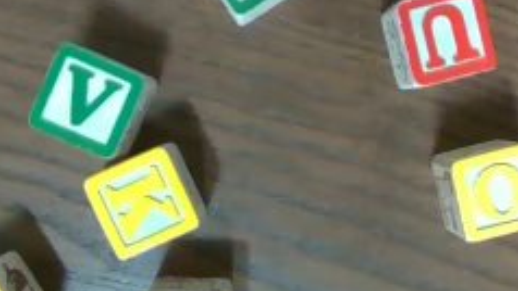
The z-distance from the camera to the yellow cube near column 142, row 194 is 23.6 cm.
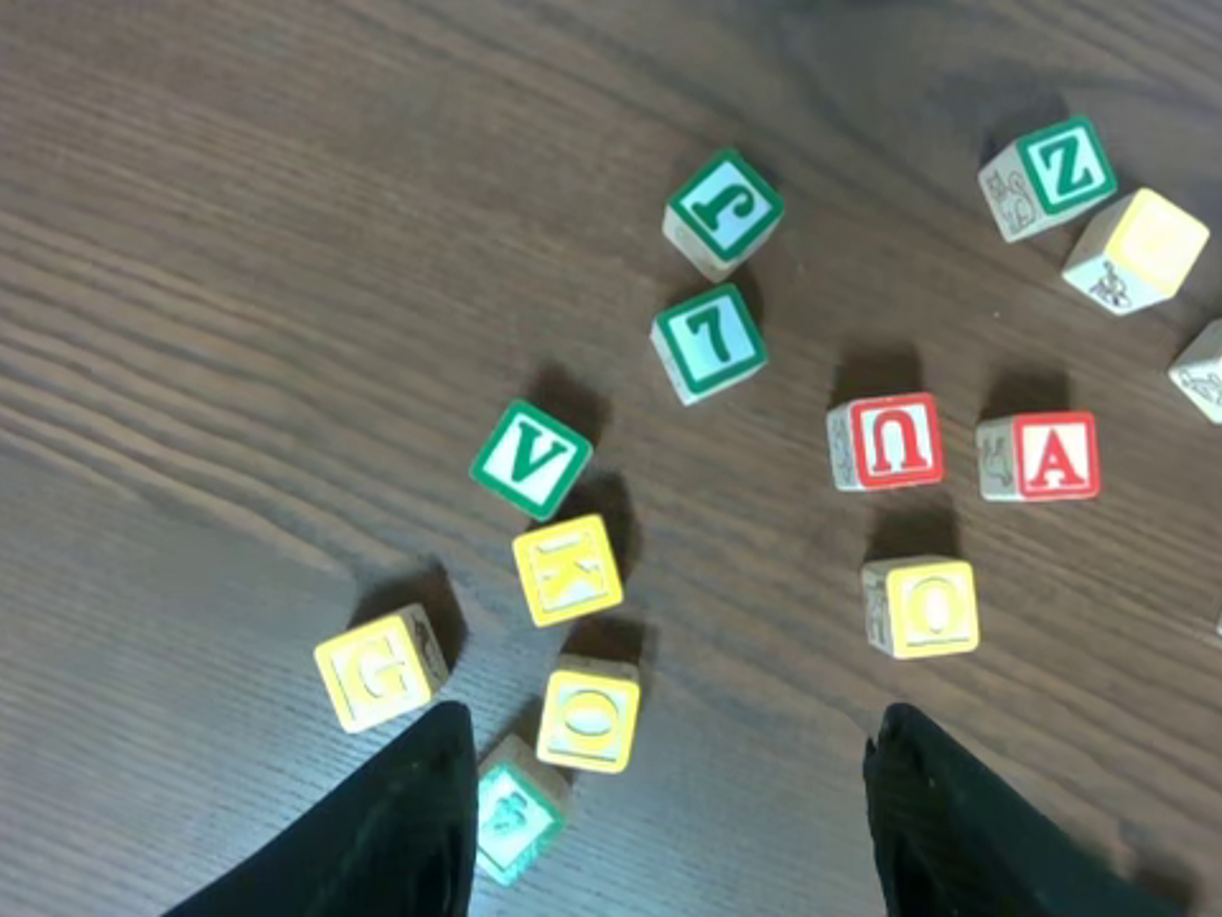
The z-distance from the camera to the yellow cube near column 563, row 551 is 27.0 cm.
